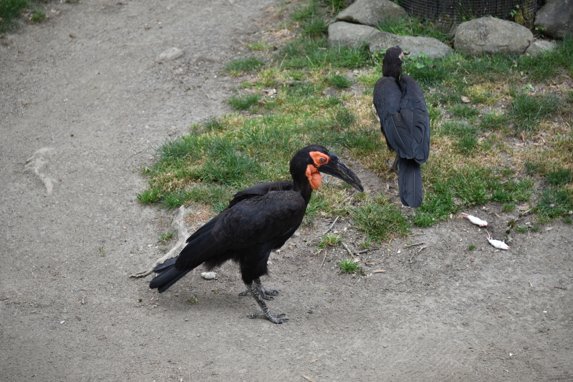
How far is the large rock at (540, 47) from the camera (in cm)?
1319.9
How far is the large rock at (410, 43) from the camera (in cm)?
1320.4
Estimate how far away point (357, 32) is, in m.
13.239
